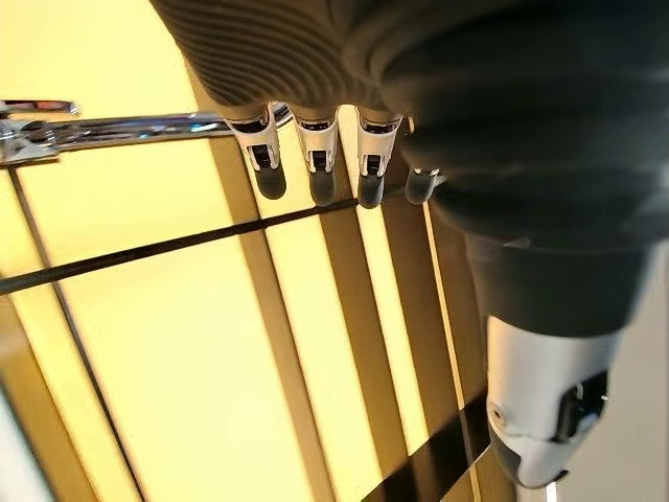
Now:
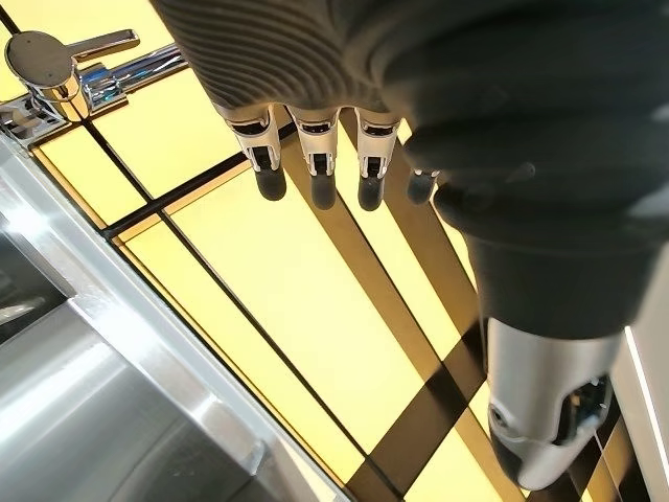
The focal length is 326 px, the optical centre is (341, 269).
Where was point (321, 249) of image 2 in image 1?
[249, 326]
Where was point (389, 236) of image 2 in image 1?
[331, 330]
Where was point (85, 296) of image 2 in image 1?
out of view
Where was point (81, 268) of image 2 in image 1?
out of view
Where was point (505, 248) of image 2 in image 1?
on the gripper
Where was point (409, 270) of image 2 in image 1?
[341, 371]
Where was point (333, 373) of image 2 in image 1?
[209, 480]
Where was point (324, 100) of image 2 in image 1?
on the gripper
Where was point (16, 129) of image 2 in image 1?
out of view
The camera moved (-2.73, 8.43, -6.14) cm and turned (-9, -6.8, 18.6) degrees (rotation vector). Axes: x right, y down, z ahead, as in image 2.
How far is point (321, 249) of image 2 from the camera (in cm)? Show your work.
Match in image 1: (249, 326)
Lens distortion: small
Without the rotation = (249, 326) rotated by (9, 6.8, -18.6) degrees = (304, 293)
Shift in y = 293 - 249 = 44 px
Pixels from centre = 293 - 269 = 24 px
Depth = (focal length * move down - pixels from centre * move ahead) / shift = (326 * 8.43 - 24 * (-6.14)) / 44 = (2748.18 - (-147.36)) / 44 = 2895.54 / 44 = 65.8 cm
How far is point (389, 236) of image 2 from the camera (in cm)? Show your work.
Match in image 1: (331, 330)
Lens distortion: small
Without the rotation = (331, 330) rotated by (9, 6.8, -18.6) degrees = (381, 273)
Shift in y = 273 - 236 = 37 px
Pixels from centre = 273 - 269 = 4 px
Depth = (focal length * move down - pixels from centre * move ahead) / shift = (326 * 8.43 - 4 * (-6.14)) / 37 = (2748.18 - (-24.56)) / 37 = 2772.74 / 37 = 74.9 cm
